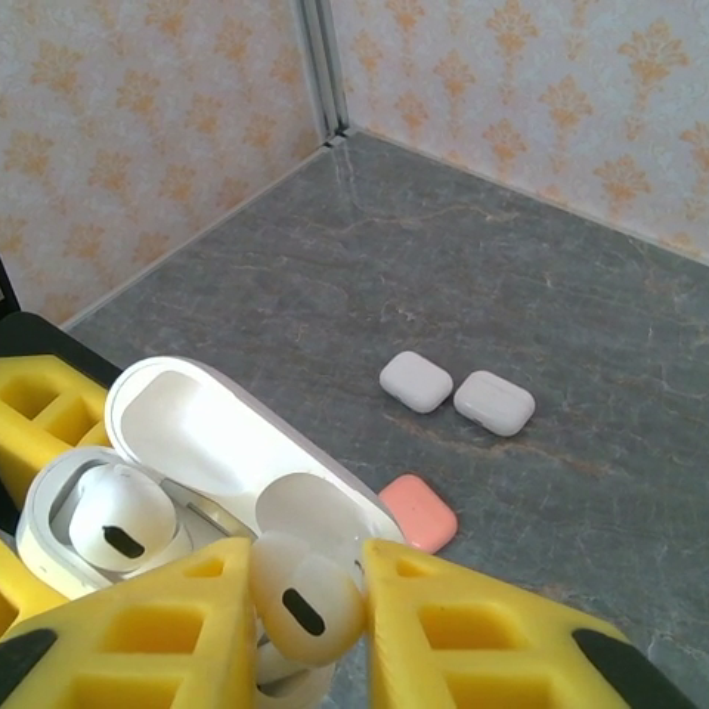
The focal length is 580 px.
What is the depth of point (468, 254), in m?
0.607
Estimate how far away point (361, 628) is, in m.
0.084
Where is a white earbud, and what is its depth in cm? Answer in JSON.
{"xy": [123, 523], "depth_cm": 8.7}
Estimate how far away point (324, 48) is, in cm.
77.8
